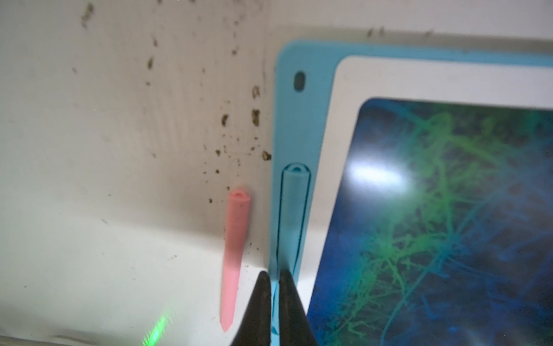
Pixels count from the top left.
I'd like the distance from the camera to pixel column 107, row 270.
Options: 6.4 cm | 11.5 cm
=> 11.5 cm
Determine whether pixel column 363, row 150 or pixel column 176, row 227 is closer to the camera.
Options: pixel column 363, row 150 | pixel column 176, row 227
=> pixel column 363, row 150
Pixel column 317, row 238 and pixel column 101, row 76: which is further from the camera?
Options: pixel column 317, row 238 | pixel column 101, row 76
=> pixel column 317, row 238
Could you estimate how far pixel column 58, row 142 is from the camera?
Options: 7.3 cm | 12.9 cm | 22.7 cm | 4.1 cm
=> 7.3 cm
Give me the depth of pixel column 233, row 235.
Options: 8.7 cm | 13.3 cm | 5.7 cm
=> 8.7 cm
For the log: distance between pixel column 363, row 150 and pixel column 107, row 270?
Options: 63.4 cm | 39.3 cm | 15.1 cm | 24.4 cm
=> 15.1 cm
